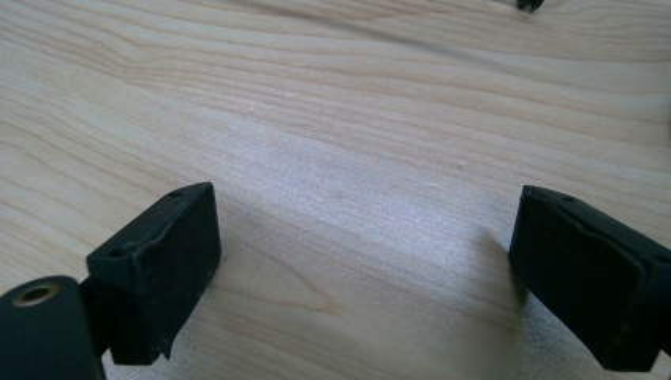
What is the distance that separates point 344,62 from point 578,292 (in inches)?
4.17

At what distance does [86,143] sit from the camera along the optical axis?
11.8cm

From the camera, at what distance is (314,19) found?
14.5 cm

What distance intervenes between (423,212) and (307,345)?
51 mm

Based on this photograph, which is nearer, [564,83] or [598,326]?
[598,326]

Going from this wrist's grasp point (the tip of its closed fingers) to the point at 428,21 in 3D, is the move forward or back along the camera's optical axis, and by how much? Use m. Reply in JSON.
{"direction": "forward", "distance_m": 0.032}

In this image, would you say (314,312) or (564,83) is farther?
(564,83)

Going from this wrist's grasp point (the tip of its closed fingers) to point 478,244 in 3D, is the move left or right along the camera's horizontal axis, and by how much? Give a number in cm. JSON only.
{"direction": "right", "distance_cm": 3.4}

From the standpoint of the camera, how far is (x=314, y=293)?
9.6 cm

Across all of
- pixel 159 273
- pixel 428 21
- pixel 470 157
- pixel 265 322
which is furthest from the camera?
pixel 428 21

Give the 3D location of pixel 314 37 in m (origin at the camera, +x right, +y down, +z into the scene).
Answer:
(-0.008, -0.062, 0.140)

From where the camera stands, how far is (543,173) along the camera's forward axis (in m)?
0.112

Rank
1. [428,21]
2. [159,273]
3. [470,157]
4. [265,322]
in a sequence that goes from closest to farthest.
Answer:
[159,273] < [265,322] < [470,157] < [428,21]

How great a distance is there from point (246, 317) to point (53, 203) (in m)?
0.074

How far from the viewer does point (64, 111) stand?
4.90 inches

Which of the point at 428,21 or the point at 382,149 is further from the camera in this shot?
the point at 428,21

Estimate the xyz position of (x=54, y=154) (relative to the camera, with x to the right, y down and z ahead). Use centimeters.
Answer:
(-9.6, -1.2, 11.6)

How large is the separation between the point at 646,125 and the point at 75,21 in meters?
0.227

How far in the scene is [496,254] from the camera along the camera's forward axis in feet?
0.330

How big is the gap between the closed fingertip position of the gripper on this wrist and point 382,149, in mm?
22

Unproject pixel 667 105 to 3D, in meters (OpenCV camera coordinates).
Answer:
(0.120, -0.031, 0.124)

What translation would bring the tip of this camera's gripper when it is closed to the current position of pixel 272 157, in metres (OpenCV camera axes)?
(-0.030, -0.017, 0.003)

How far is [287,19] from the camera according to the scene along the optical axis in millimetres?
145

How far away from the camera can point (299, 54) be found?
0.136m

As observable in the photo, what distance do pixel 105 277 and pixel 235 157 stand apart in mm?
63

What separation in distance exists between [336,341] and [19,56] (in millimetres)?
163

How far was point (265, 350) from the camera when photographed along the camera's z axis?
89 mm
